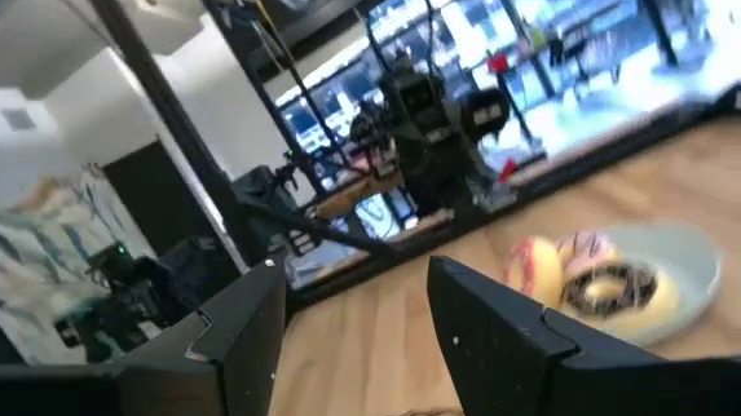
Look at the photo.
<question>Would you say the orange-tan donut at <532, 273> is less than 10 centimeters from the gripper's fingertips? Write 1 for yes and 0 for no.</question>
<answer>0</answer>
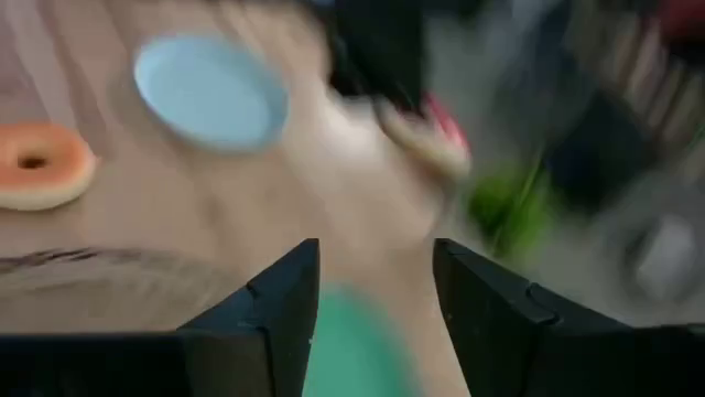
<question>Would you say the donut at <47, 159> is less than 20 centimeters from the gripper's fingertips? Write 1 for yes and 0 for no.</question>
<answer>0</answer>
